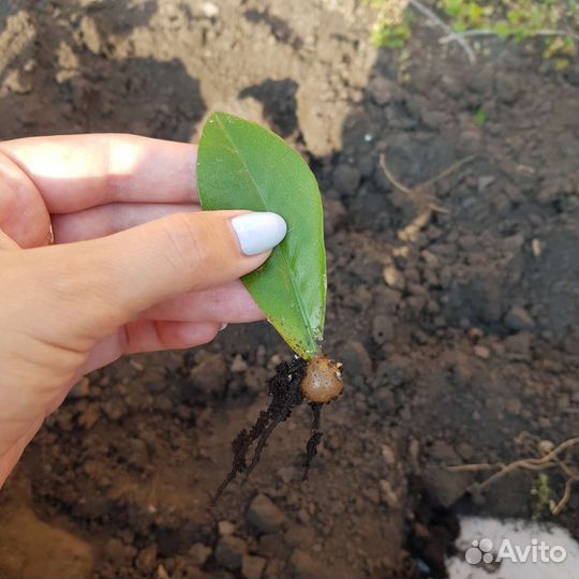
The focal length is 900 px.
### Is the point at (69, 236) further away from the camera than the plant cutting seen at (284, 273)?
Yes.

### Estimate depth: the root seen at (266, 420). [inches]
Around 10.8 in.

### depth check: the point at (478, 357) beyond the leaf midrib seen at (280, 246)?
Yes.

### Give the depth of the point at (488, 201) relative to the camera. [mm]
Around 401 mm.

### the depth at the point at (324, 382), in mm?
Around 264 mm.

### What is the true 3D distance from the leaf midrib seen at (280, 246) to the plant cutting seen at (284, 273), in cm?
Around 0.8 cm.

